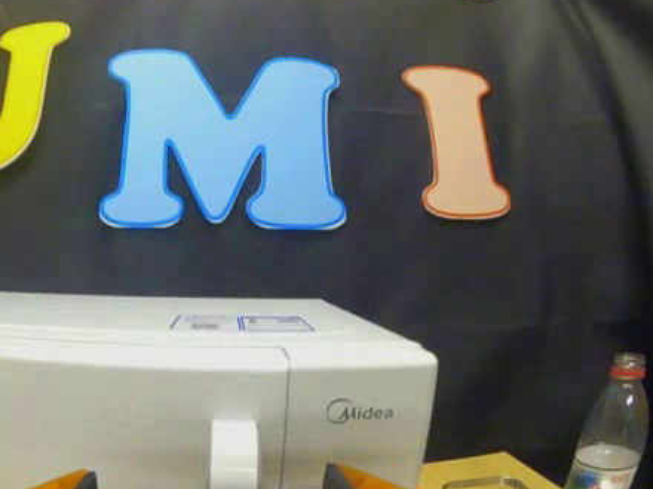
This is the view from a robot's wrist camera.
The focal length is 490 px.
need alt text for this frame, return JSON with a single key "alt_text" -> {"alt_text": "A white Midea microwave in front of a dark backdrop with large colorful letters, and a clear bottle at the right"}
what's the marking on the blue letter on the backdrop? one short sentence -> It has a darker blue outline running just inside its edge.
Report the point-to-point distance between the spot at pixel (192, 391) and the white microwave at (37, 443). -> 3.2 inches
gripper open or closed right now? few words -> Open, fingers wide apart
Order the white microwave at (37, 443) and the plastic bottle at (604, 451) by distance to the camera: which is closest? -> the white microwave
